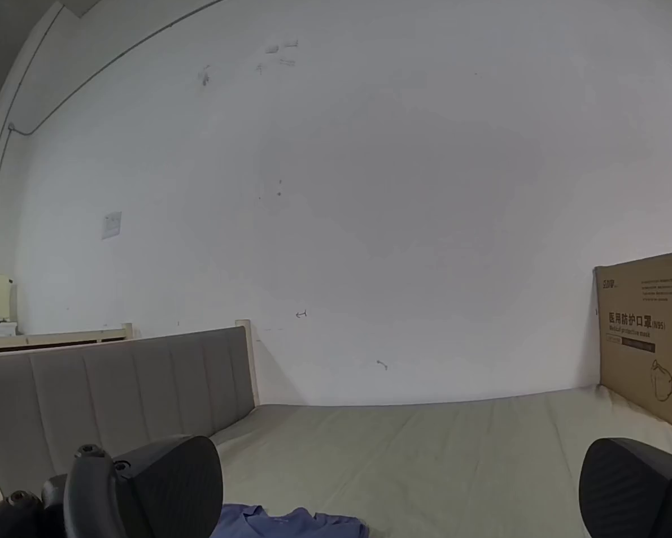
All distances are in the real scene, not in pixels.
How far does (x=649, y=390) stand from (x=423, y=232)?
3.356 feet

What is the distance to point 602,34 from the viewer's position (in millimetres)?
1037

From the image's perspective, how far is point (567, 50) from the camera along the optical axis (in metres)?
1.101

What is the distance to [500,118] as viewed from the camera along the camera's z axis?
118.7 cm

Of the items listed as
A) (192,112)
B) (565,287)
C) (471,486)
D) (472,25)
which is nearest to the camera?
(471,486)

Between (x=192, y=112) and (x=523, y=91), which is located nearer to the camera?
(x=523, y=91)

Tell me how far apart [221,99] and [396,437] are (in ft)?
6.135

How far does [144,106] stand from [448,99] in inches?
78.83

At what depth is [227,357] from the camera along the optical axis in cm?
121.1

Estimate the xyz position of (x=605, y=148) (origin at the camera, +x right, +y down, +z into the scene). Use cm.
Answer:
(117.8, -58.1, 102.7)

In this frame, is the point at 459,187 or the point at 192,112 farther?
the point at 192,112

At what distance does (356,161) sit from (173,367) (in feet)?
3.513

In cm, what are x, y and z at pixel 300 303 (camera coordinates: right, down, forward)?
(-15.3, 14.5, 137.3)

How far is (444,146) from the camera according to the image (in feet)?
4.103

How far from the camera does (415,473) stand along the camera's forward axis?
630 millimetres

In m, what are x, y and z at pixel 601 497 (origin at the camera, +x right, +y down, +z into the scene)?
(0.065, 0.060, 0.047)

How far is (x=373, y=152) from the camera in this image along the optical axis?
52.75 inches

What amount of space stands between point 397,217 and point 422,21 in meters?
1.128

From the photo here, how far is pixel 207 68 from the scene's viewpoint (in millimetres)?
1720

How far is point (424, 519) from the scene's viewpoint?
45.4 centimetres

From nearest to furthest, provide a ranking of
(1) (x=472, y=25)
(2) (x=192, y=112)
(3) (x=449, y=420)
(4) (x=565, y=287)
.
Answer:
1. (3) (x=449, y=420)
2. (4) (x=565, y=287)
3. (1) (x=472, y=25)
4. (2) (x=192, y=112)

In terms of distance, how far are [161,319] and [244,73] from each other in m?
1.427

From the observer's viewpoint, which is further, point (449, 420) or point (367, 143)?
point (367, 143)
